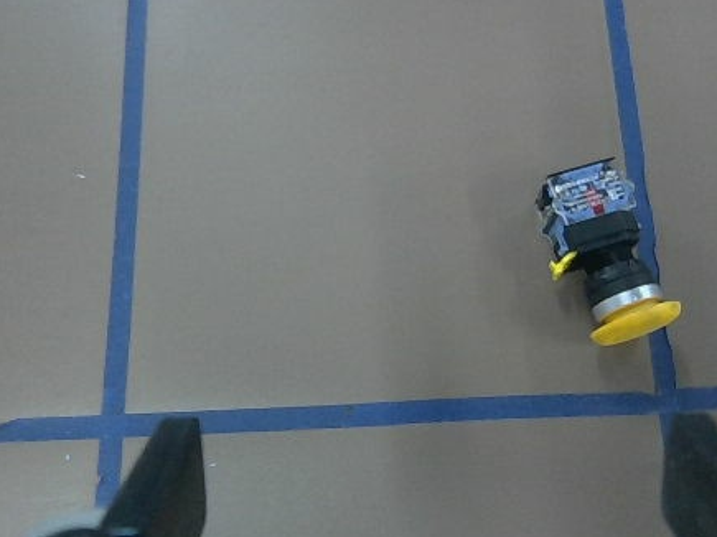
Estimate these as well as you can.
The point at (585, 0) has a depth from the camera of 372 mm.
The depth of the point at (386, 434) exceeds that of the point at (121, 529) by 206 mm.
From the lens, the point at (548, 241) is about 338 mm away.
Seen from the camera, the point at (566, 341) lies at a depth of 326 mm.
